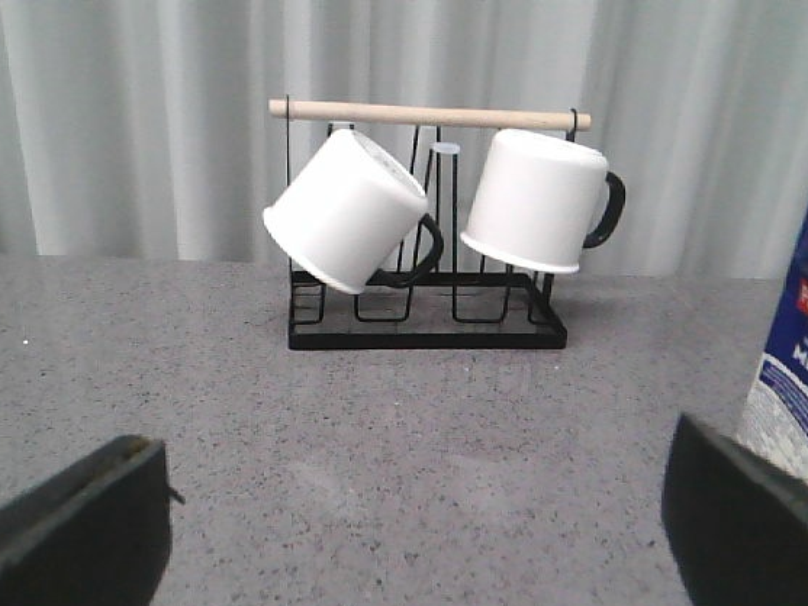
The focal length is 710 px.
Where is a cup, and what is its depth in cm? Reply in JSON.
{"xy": [541, 181], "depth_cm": 48.5}
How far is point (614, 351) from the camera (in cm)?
58.7
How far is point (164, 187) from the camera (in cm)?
68.9
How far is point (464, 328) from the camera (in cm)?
60.1
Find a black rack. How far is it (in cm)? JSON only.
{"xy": [483, 308], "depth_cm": 63.7}
